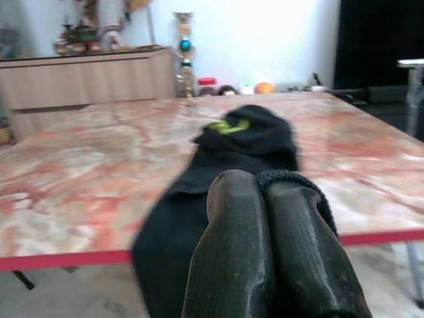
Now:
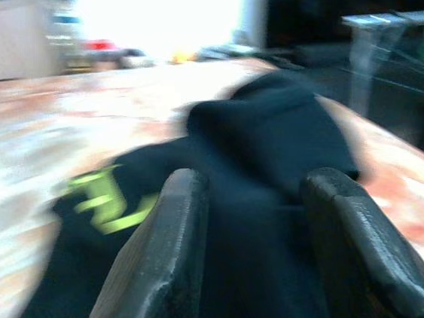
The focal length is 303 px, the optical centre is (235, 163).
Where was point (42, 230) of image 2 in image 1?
[181, 156]
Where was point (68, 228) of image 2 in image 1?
[198, 146]
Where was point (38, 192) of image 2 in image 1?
[177, 145]
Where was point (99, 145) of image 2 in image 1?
hidden
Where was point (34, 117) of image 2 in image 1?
[170, 117]
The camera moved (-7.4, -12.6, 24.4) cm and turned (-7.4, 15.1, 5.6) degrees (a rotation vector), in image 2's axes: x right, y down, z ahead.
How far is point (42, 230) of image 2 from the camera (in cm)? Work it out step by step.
In image 1: (181, 156)
Lens distortion: small
Corrected for the turn = (181, 156) rotated by (7.4, -15.1, -5.6) degrees = (89, 124)
Shift in y = 124 - 230 = -106 px
Pixels from centre = 124 - 163 = -39 px
Depth = (focal length × move down - pixels from centre × move ahead) / shift = (303 × (-12.6) - (-39) × 24.4) / (-106) = (-3817.8 - (-951.6)) / (-106) = -2866.2 / (-106) = 27.0 cm
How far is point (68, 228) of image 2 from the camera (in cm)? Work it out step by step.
In image 1: (198, 146)
Lens distortion: small
Corrected for the turn = (198, 146) rotated by (7.4, -15.1, -5.6) degrees = (107, 112)
Shift in y = 112 - 228 = -116 px
Pixels from centre = 112 - 163 = -51 px
Depth = (focal length × move down - pixels from centre × move ahead) / shift = (303 × (-12.6) - (-51) × 24.4) / (-116) = (-3817.8 - (-1244.4)) / (-116) = -2573.4 / (-116) = 22.2 cm
